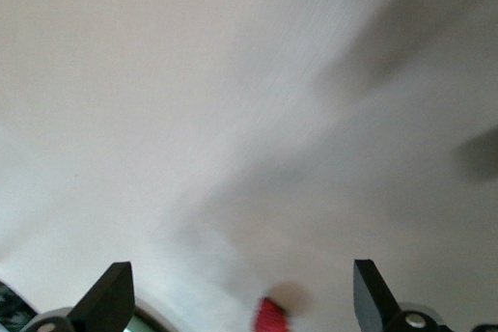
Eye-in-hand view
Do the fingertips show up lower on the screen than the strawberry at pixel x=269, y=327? No.
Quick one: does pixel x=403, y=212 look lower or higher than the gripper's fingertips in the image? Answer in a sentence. Pixel x=403, y=212 is higher in the image.
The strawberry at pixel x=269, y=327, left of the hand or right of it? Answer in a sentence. The lateral correction needed for the strawberry at pixel x=269, y=327 is to the right.
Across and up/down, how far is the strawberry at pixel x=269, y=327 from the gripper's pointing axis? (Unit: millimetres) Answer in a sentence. Aligning the claw with the strawberry at pixel x=269, y=327 in the gripper's frame takes 13 millimetres right and 122 millimetres down.
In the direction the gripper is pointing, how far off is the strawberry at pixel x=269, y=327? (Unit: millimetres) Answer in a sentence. The approach depth from the fingertips to the strawberry at pixel x=269, y=327 is about 135 millimetres.
